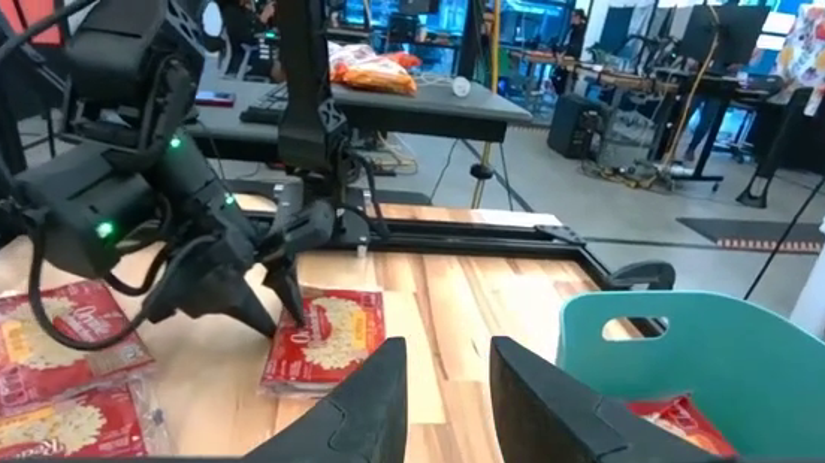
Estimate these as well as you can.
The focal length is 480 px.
how far from the bag at (325, 336) are the gripper tips right now
Use mm. No need to be exact. Just the number.
348

